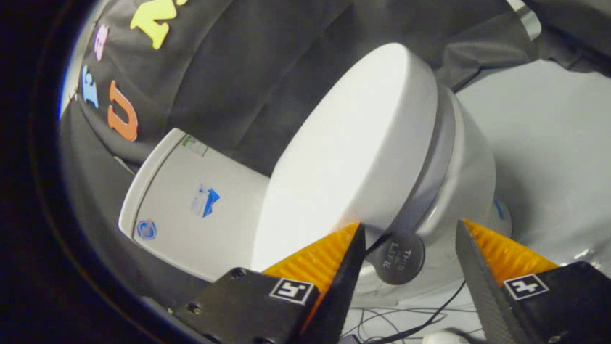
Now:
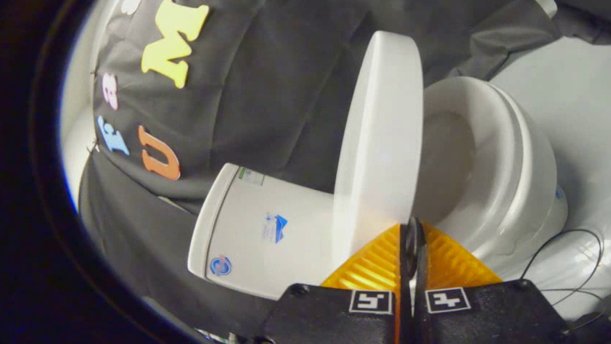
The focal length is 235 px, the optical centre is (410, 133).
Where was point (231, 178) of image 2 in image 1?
[175, 144]
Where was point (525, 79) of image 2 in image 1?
[491, 97]
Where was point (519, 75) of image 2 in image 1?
[486, 92]
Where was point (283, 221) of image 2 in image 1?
[215, 196]
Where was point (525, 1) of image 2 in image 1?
[509, 18]
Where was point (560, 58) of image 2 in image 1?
[532, 80]
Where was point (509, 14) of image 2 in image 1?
[489, 28]
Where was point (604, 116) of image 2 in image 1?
[566, 141]
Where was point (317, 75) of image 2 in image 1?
[285, 59]
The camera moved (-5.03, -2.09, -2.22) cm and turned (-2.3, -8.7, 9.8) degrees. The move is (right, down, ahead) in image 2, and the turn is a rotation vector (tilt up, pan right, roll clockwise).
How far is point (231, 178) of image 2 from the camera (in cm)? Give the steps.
Match in image 1: (175, 144)
Lens distortion: too large to triangulate
Estimated depth ≈ 43.5 cm
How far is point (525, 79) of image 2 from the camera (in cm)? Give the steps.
Match in image 1: (491, 97)
Lens distortion: too large to triangulate
Estimated depth ≈ 83.5 cm
